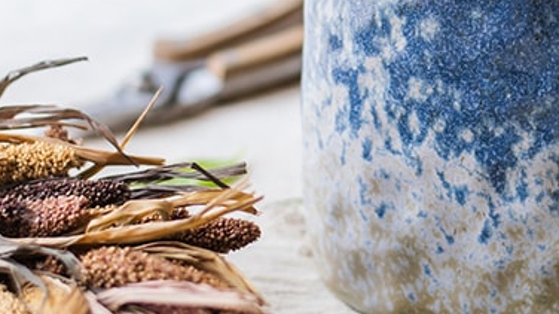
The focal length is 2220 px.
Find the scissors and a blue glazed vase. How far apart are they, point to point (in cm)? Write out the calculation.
Scissors: pixel (210, 69), depth ≈ 116.5 cm
Blue glazed vase: pixel (498, 82), depth ≈ 85.7 cm
Offset in the image plane ≈ 15.8 cm
Depth offset = 116.5 − 85.7 = 30.8 cm
Distance = √(offset in the image plane² + depth offset²) = √(15.8² + 30.8²) = 34.6 cm
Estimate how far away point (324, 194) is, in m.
0.90
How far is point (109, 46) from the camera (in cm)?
123.1
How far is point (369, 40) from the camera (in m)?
0.87
